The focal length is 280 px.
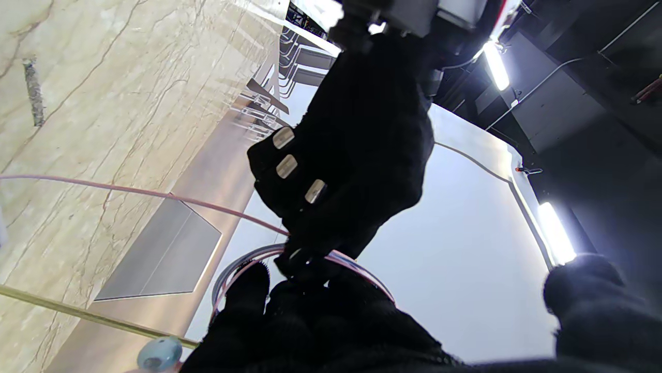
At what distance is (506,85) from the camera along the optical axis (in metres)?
3.287

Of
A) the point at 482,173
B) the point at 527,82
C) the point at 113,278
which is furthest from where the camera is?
the point at 527,82

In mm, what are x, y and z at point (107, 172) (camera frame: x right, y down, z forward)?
(-241, -15, 303)

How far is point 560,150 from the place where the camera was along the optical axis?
2640mm

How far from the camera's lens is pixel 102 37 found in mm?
222

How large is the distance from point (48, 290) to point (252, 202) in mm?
382

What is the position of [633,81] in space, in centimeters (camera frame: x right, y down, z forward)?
(284.0, -98.2, 258.2)

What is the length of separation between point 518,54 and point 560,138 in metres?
1.494

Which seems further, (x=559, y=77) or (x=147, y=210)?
(x=559, y=77)

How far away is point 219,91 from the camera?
554mm

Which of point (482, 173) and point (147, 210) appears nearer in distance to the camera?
point (147, 210)

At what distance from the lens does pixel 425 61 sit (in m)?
0.136

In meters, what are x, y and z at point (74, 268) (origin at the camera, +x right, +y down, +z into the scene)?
(-0.287, 0.091, 0.313)

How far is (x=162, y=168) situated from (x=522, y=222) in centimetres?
120.9

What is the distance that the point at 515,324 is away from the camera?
77.7 cm

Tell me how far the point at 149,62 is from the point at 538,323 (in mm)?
1087

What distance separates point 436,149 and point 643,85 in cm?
287.1

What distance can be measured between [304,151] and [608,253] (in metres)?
2.822

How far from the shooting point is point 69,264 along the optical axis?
30.2 centimetres

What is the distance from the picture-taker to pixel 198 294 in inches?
19.40

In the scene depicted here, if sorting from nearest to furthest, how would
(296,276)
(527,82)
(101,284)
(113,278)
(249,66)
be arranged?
(296,276) < (101,284) < (113,278) < (249,66) < (527,82)

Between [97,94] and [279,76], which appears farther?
[279,76]

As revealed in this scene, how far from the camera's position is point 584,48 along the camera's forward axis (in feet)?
9.918
